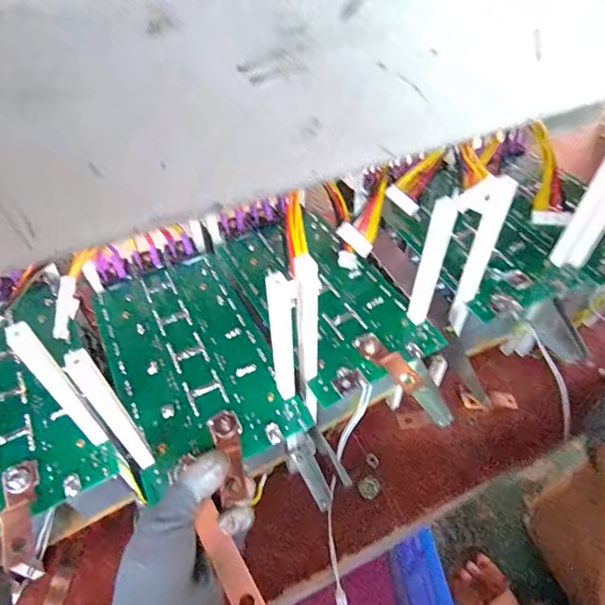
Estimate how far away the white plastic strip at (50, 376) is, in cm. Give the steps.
Edges: (9, 325), (101, 444)
Physical size ≈ 9.9 cm
Apparent size = √((101 − 9)² + (444 − 325)²) = 150 px
Focal length ≈ 430 px
Depth = focal length × physical size / apparent size = 430 × 9.9 / 150 = 28.4 cm
